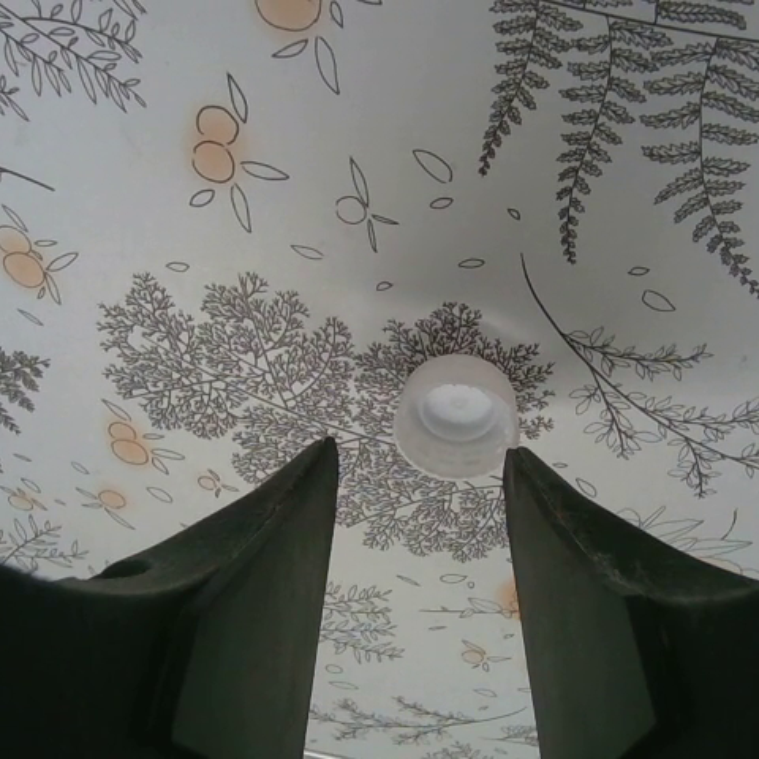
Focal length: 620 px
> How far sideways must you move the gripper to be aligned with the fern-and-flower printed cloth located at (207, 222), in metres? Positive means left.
+0.049
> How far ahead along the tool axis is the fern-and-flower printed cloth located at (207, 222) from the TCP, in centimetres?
3.8
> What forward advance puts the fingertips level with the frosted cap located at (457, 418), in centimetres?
1.4
